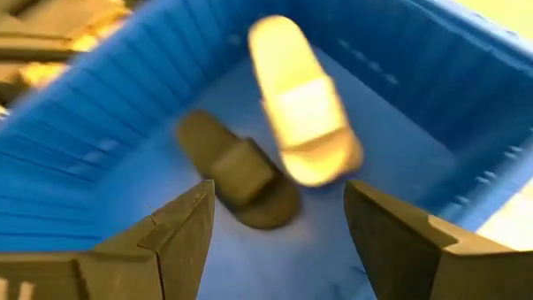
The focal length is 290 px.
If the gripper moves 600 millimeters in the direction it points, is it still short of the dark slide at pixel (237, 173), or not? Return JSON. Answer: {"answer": false}
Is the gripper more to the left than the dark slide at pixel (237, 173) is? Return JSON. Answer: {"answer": false}
